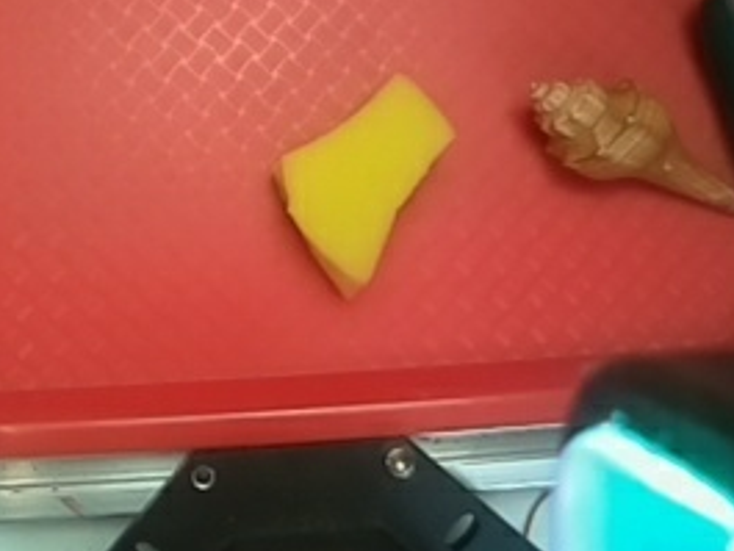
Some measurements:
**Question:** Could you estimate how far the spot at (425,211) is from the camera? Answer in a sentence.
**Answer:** The spot at (425,211) lies at roughly 12.0 inches from the camera.

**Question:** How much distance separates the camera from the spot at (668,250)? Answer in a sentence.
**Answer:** The range from the camera to the spot at (668,250) is 12.6 inches.

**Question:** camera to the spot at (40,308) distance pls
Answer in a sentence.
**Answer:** Measured from the camera, the spot at (40,308) is 11.2 inches away.

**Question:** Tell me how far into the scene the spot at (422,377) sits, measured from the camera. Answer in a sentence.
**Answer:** From the lens, the spot at (422,377) is about 11.9 inches away.

